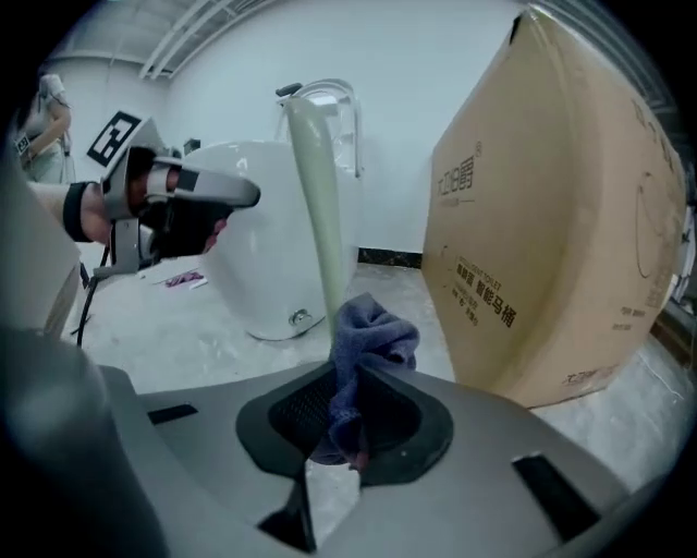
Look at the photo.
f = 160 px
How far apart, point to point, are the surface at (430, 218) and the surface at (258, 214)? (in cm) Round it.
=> 73
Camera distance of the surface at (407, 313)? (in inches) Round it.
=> 20
